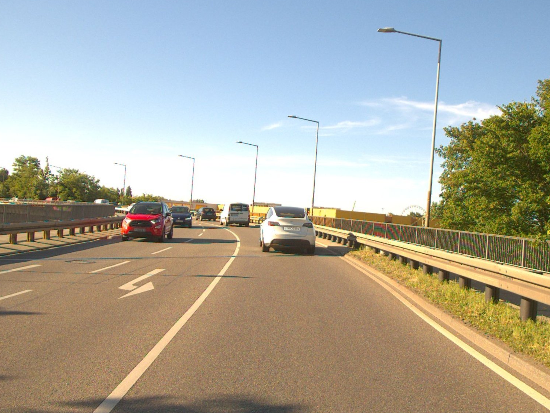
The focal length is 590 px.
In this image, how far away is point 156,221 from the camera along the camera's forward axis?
1010 inches

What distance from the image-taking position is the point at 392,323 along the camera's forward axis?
8.26 metres

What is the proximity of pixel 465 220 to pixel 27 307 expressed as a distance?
17.6 meters

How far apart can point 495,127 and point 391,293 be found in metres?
12.6

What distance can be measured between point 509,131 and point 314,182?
28.6 m

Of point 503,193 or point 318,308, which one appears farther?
point 503,193

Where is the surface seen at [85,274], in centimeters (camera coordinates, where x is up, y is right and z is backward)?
(-144, -421, -1341)

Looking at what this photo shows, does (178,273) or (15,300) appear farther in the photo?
(178,273)

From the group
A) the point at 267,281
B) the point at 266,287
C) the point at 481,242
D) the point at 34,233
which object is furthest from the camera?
the point at 34,233

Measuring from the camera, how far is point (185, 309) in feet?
30.0

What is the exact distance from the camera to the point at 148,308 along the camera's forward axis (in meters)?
9.20

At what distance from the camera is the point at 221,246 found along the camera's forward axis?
23726 mm

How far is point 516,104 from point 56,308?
18426mm

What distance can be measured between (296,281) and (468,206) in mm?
12790

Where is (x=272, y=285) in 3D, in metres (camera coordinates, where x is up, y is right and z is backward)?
(-1.54, -0.04, -12.18)

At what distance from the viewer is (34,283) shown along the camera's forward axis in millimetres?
11592

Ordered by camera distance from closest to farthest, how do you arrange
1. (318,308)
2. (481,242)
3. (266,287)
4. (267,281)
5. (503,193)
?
(318,308) < (266,287) < (267,281) < (481,242) < (503,193)

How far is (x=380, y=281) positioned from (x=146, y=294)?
5.29 metres

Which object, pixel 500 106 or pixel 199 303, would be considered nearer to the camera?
pixel 199 303

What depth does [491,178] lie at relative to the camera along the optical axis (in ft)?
71.1

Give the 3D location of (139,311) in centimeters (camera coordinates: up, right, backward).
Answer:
(-148, -199, -885)

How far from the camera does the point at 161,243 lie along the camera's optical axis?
955 inches

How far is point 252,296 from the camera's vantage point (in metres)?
10.5
